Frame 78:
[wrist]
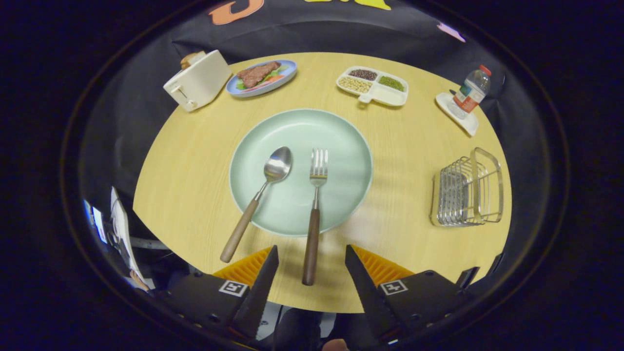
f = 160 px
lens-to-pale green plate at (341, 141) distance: 24 centimetres
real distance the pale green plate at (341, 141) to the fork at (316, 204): 12 centimetres
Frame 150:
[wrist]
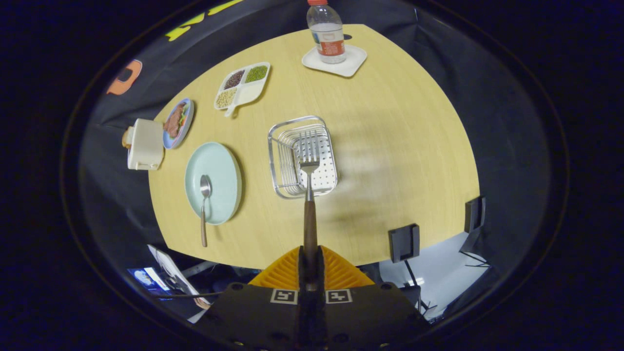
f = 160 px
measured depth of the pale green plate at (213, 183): 32 centimetres
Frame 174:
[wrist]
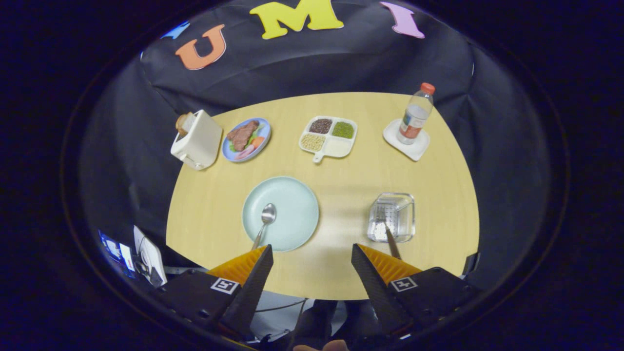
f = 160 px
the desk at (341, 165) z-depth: 42 centimetres
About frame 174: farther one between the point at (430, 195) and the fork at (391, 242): the point at (430, 195)
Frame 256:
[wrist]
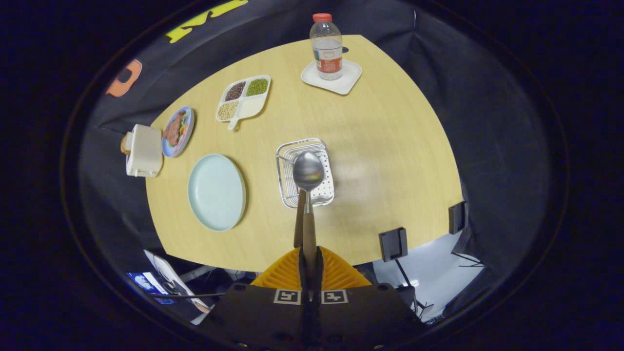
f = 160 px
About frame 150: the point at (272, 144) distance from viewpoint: 30 centimetres
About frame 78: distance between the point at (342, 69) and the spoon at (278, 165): 39 centimetres
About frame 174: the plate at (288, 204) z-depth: 39 centimetres
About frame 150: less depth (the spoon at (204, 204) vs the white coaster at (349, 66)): the white coaster
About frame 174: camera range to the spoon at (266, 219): 37 centimetres
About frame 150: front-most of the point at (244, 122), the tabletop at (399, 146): the tabletop at (399, 146)
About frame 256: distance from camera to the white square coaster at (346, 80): 32 centimetres
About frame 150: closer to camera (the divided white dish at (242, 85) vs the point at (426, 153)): the point at (426, 153)
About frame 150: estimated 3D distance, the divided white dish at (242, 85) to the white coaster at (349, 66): 27 centimetres
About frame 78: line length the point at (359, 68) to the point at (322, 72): 11 centimetres
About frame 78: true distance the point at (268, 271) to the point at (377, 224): 16 centimetres
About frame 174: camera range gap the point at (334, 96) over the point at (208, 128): 13 centimetres
